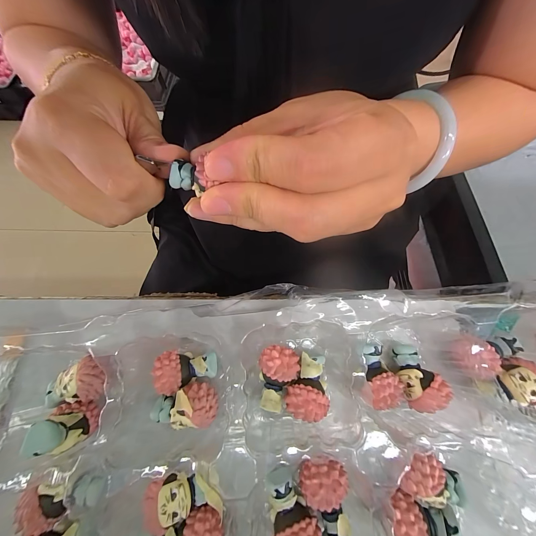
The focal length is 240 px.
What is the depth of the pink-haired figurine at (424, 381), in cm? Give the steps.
Edge pixels: (392, 348), (446, 407)
Actual size ≈ 3.7 cm
Size in pixels = √((446 - 392)² + (407 - 348)²) = 80 px
Depth = focal length × actual size / size in pixels = 240 × 3.7 / 80 = 11.1 cm
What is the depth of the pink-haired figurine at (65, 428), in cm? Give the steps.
Edge pixels: (21, 454), (98, 405)
Actual size ≈ 3.9 cm
Size in pixels = √((98 - 21)² + (454 - 405)²) = 91 px
Depth = focal length × actual size / size in pixels = 240 × 3.9 / 91 = 10.3 cm
